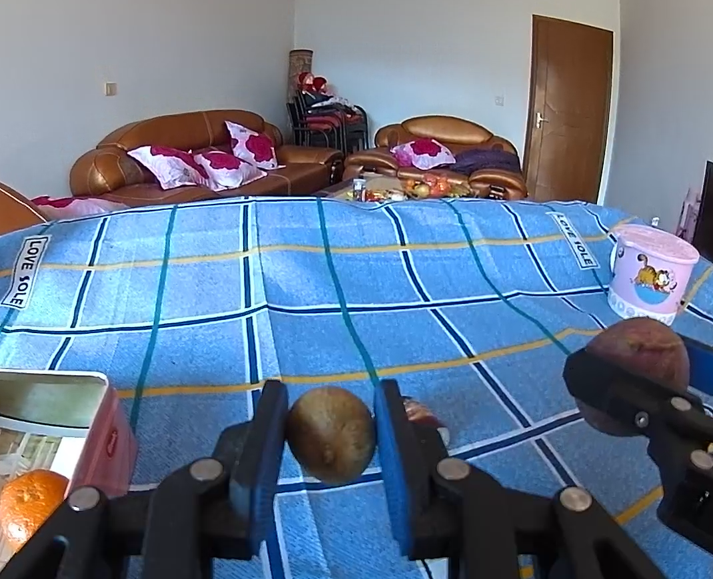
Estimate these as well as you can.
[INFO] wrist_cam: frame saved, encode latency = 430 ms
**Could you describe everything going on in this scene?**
Black gripper jaws are positioned around a round brown fruit above a blue checked cloth, with another gripper on the right by a reddish-brown round fruit. A tin holding an orange citrus fruit sits at the left, and a pink cup with a cartoon cat stands at the right. Behind them is a living room with brown leather sofas, pink and white cushions, stacked chairs and a wooden door.

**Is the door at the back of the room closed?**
Yes, it's closed.

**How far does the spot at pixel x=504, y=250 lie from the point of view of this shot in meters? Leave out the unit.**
0.427

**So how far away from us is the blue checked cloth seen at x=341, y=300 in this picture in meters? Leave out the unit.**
0.337

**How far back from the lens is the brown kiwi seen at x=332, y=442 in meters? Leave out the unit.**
0.106

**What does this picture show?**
It shows robot grippers handling round fruits over a blue checked cloth in a living room with brown leather sofas.

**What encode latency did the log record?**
430 ms

